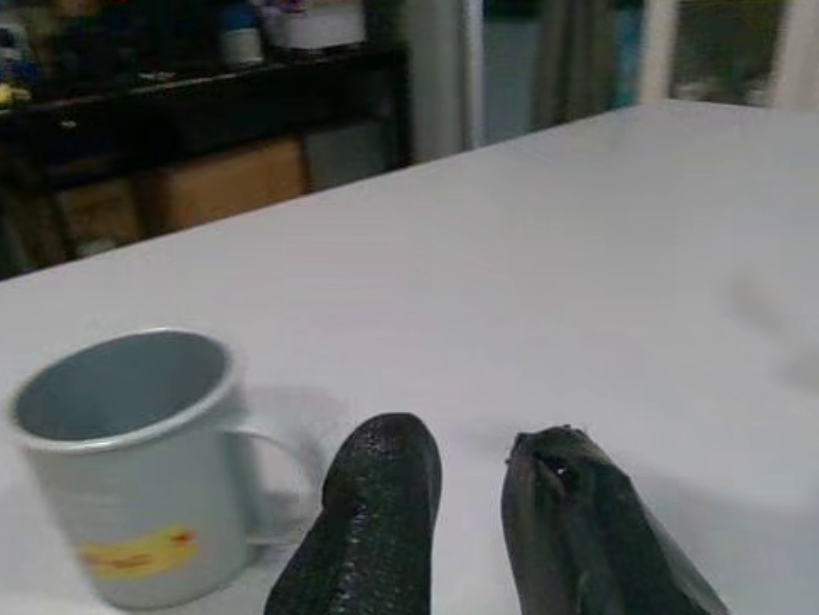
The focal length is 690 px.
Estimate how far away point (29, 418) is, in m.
0.24
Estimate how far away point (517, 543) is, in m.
0.09
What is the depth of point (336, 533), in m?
0.07
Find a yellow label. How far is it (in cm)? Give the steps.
Pixel: (135, 555)
Edges: (86, 567), (196, 542)
Apparent size = √((196 − 86)² + (567 − 542)²) = 113 px
Physical size ≈ 4.1 cm
Distance from the camera = focal length × physical size / apparent size = 690 × 4.1 / 113 = 25.0 cm
